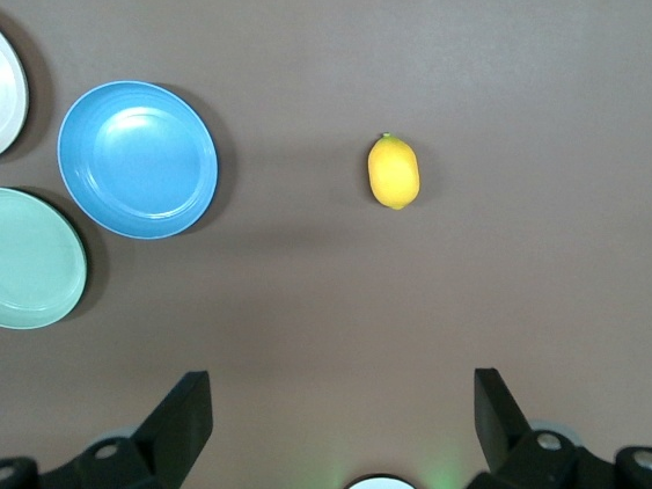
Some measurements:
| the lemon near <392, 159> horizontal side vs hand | right |
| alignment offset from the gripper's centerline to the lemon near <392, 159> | 3.6 centimeters to the right / 8.0 centimeters up |
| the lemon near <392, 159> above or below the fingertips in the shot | above |
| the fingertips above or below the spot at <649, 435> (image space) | above |
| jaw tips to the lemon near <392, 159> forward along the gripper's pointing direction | 37.4 centimeters |
